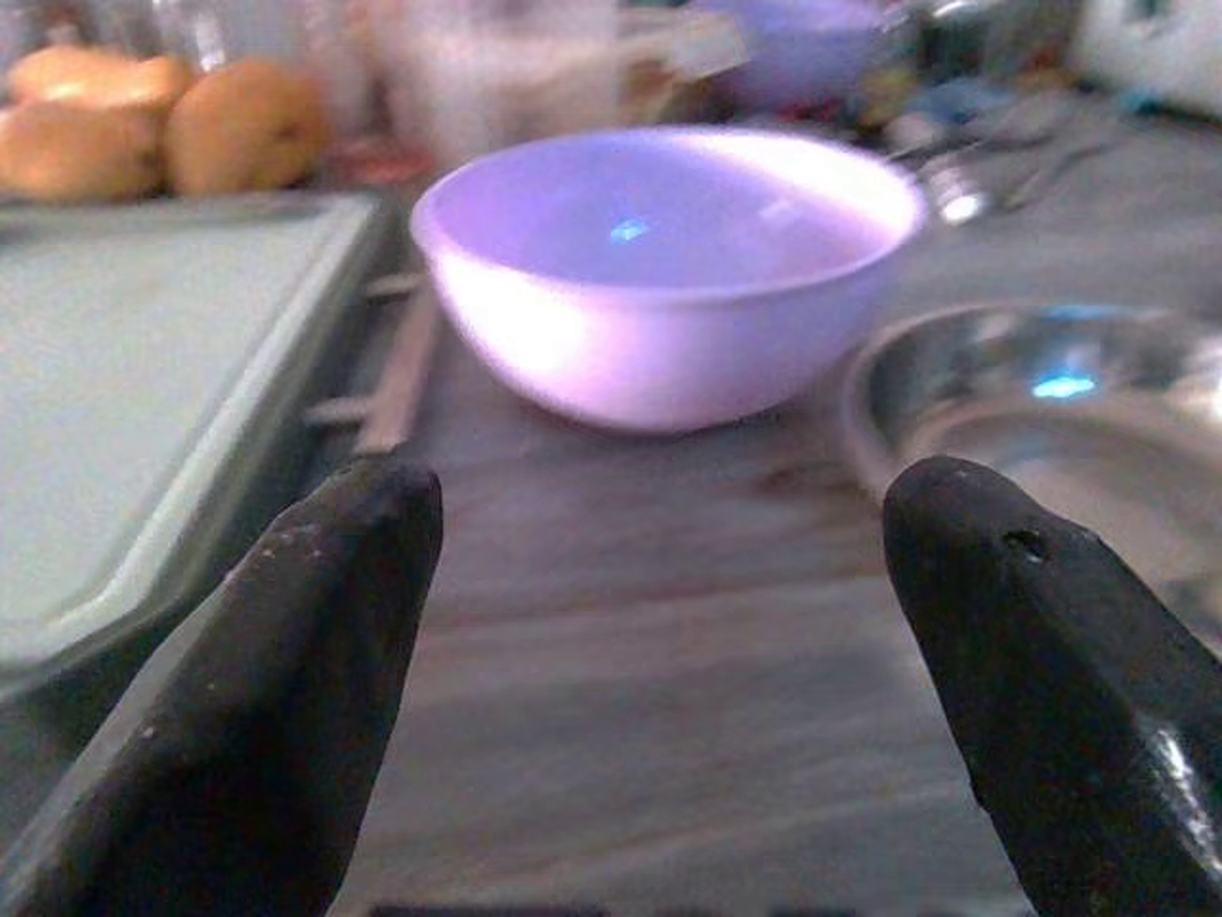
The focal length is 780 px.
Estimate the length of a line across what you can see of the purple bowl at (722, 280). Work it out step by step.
Actual size ≈ 11.3 cm
Endpoints: (434, 280), (888, 280)
Apparent size = 888 - 434 = 454 px
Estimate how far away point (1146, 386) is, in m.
0.214
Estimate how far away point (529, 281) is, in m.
0.173
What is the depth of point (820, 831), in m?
0.134
